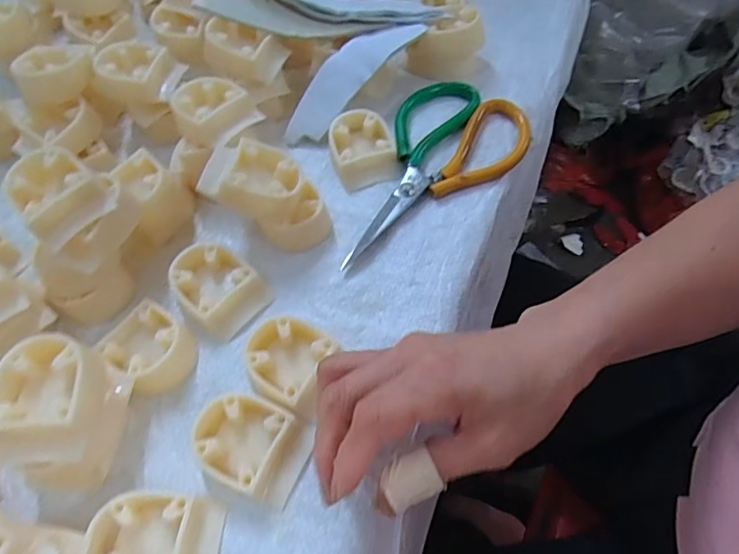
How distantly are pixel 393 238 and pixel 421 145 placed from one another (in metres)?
0.085

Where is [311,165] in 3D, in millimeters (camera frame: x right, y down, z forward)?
(-45, -87, 409)

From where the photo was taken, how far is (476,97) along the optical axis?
42.4cm

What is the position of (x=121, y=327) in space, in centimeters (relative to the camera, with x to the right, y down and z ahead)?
(-15.1, 3.1, 32.1)

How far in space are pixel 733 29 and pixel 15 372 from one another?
139.4 cm

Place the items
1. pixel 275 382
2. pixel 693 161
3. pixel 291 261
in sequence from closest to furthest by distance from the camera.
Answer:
pixel 275 382, pixel 291 261, pixel 693 161

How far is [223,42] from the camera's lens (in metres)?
0.397

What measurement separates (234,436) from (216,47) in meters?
0.285

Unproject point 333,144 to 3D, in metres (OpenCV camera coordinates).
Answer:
(-0.027, -0.100, 0.394)

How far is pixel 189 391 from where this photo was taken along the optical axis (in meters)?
0.314

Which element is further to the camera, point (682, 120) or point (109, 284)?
point (682, 120)

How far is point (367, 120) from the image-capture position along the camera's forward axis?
400 millimetres

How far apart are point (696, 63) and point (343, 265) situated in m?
1.106

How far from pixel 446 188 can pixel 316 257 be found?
0.349 feet

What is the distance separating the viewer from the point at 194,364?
320 mm

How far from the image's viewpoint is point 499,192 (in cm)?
38.1

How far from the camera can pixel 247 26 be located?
0.411 m

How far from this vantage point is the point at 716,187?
107.2 centimetres

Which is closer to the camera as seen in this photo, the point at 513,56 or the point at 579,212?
the point at 513,56

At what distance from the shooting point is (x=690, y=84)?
43.24 inches

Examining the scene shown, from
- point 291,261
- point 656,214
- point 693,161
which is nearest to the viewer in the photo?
point 291,261

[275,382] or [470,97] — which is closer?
[275,382]

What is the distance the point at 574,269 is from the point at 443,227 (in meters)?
0.922
